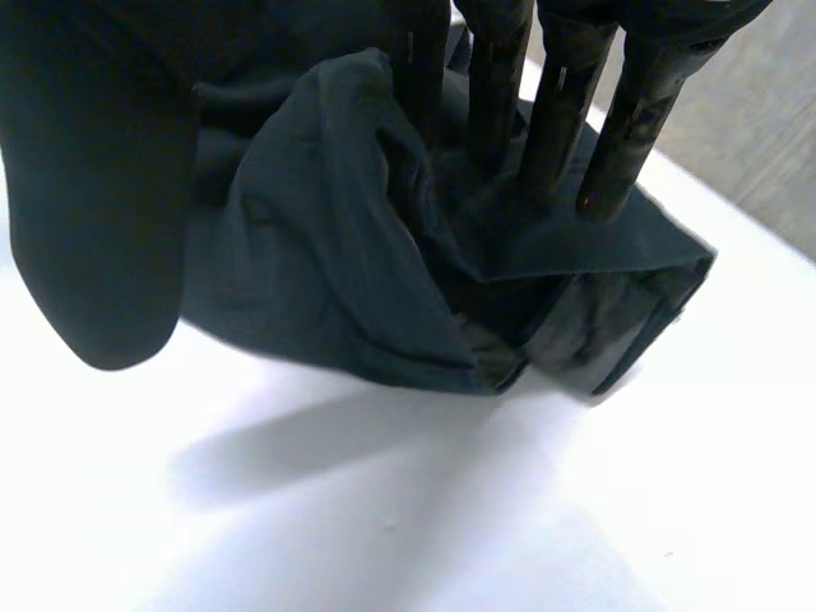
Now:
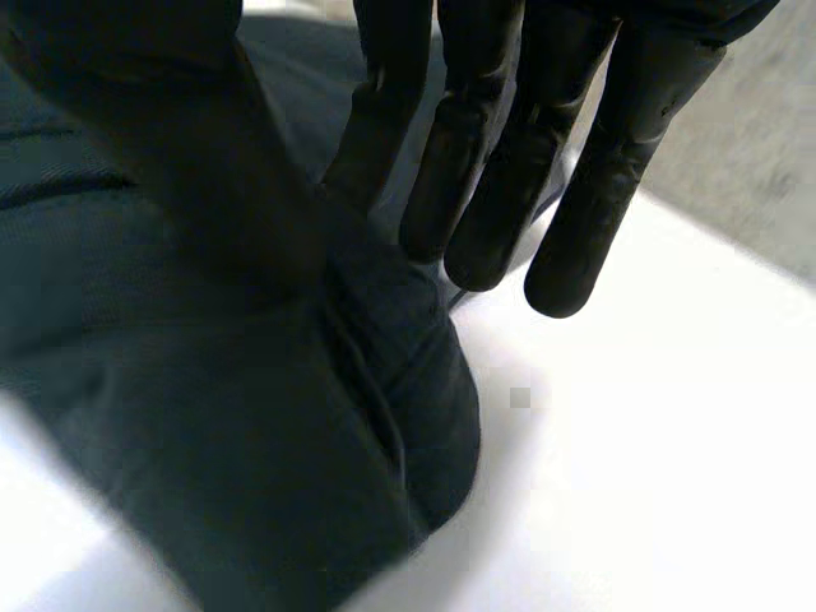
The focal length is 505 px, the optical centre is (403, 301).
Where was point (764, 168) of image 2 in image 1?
out of view
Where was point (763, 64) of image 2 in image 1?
out of view
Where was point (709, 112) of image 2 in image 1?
out of view
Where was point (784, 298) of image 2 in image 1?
out of view
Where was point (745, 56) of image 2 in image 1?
out of view
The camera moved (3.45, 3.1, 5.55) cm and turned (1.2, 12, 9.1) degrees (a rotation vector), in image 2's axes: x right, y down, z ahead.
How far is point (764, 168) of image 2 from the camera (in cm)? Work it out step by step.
Same point in image 1: out of view, so can't triangulate
Depth by eye: about 51.8 cm
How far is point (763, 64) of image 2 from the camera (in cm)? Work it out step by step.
Same point in image 1: out of view, so can't triangulate
Depth by eye: about 49.8 cm
